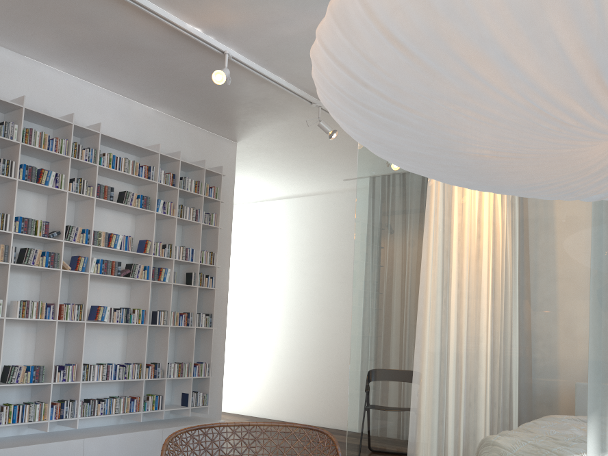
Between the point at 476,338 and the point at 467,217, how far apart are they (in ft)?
1.78

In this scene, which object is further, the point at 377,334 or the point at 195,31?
the point at 195,31

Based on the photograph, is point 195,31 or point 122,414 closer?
point 195,31

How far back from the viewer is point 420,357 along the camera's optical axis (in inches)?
108

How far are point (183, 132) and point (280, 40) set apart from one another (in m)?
1.74

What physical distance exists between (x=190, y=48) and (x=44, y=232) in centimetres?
148

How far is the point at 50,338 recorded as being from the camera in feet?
12.7

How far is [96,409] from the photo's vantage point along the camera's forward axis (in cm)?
407

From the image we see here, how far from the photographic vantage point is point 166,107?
4906 mm

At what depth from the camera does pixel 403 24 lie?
38.1 inches

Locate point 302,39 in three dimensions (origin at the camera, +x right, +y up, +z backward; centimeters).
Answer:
(0, 111, -369)

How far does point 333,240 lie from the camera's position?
23.5ft

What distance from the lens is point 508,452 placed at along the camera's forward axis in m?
2.42

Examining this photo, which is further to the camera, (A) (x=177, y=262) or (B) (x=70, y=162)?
(A) (x=177, y=262)

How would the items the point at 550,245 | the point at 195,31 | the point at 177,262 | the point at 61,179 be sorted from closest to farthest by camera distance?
1. the point at 550,245
2. the point at 195,31
3. the point at 61,179
4. the point at 177,262

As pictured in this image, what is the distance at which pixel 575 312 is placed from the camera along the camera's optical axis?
7.78ft

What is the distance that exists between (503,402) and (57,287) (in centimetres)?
285

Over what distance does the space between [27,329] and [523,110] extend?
3.72 meters

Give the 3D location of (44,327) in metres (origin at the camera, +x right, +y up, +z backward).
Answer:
(-1.70, -0.65, -3.95)

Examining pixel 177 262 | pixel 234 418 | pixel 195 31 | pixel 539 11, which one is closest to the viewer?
pixel 539 11

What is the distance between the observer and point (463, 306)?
2.65m

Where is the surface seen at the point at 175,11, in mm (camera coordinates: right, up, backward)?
(-703, 1182, -3455)

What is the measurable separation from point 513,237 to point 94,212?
2.82 metres
